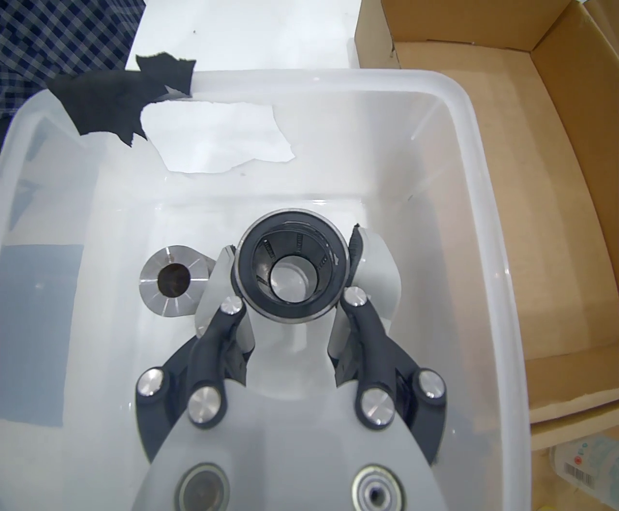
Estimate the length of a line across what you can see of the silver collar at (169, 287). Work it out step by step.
Real size ≈ 3.8 cm
Edge pixels: (158, 315), (186, 246)
Apparent size = sqrt((186 - 158)^2 + (315 - 246)^2) = 74 px
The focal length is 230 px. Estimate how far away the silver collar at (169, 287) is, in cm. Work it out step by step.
Depth = focal length * real size / apparent size = 230 * 3.8 / 74 = 11.8 cm
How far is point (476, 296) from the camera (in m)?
0.080
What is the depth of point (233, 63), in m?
0.223
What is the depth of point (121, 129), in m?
0.110
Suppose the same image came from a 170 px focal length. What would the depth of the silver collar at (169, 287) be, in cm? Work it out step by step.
Depth = focal length * real size / apparent size = 170 * 3.8 / 74 = 8.7 cm
